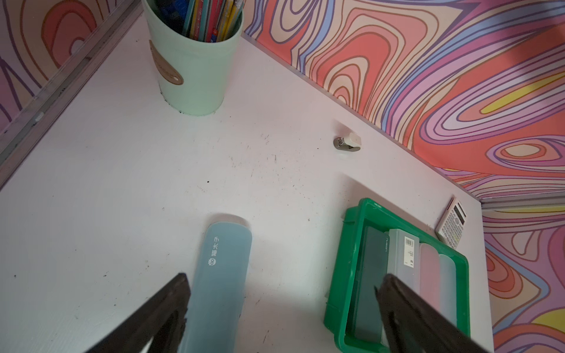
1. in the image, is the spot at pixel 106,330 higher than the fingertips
no
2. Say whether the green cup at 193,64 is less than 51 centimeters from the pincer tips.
yes
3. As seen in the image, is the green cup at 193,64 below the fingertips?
no
